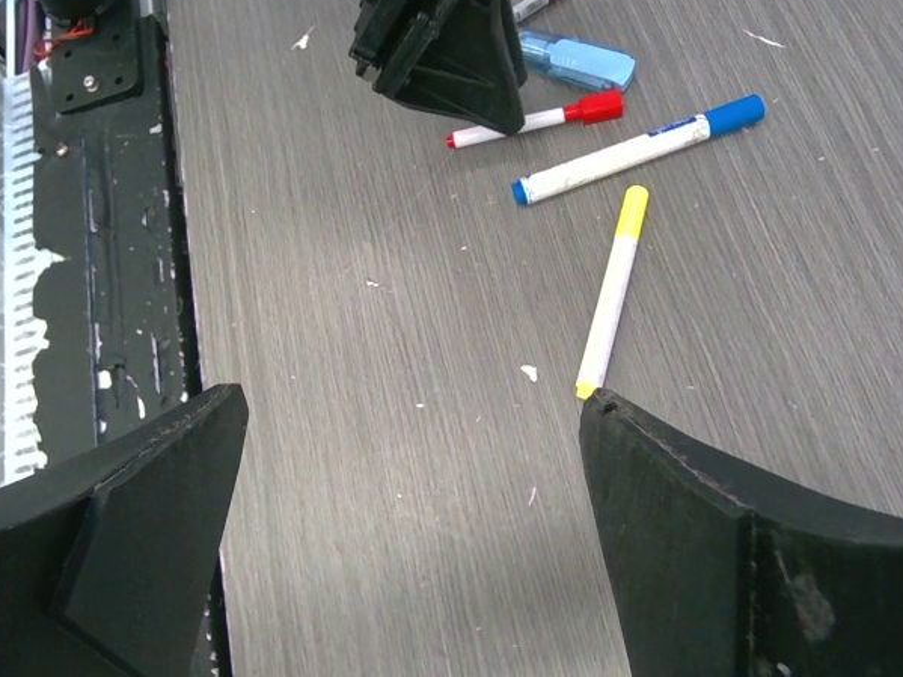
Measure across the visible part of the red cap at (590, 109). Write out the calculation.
Physical span: about 3.3 cm
Endpoints: (566, 115), (623, 102)
Span in the image = sqrt((623 - 566)^2 + (115 - 102)^2) = 58 px
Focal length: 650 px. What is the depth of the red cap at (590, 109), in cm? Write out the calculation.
Distance from the camera = focal length * physical span / span in the image = 650 * 3.3 / 58 = 37.0 cm
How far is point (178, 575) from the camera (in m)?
0.110
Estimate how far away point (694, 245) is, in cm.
35.5
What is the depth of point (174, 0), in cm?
49.0
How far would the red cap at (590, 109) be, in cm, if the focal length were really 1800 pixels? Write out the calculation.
Distance from the camera = focal length * physical span / span in the image = 1800 * 3.3 / 58 = 102.4 cm
